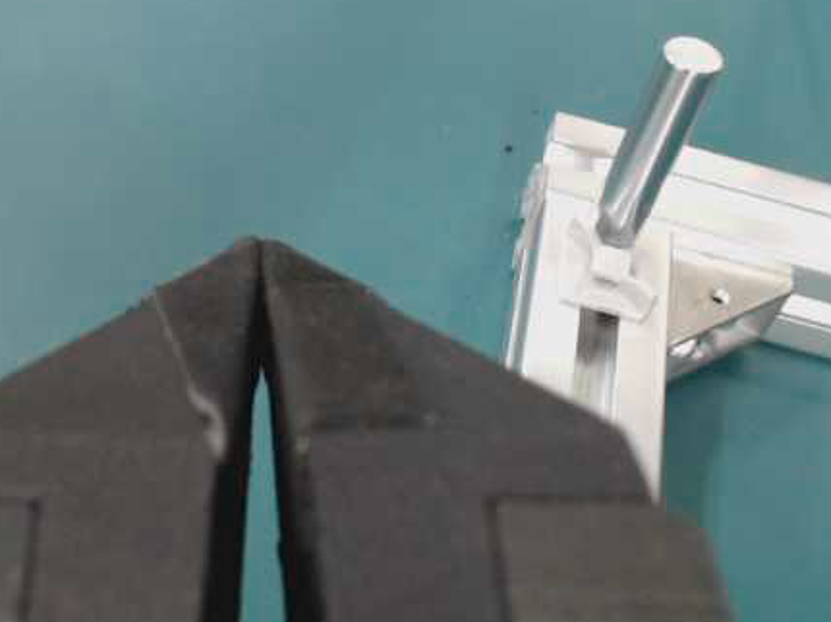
(1) What width must the gripper clear to close on the corner pin?
Solution: 1.1 cm
(2) What distance is the corner pin from the camera at?
Solution: 24.0 cm
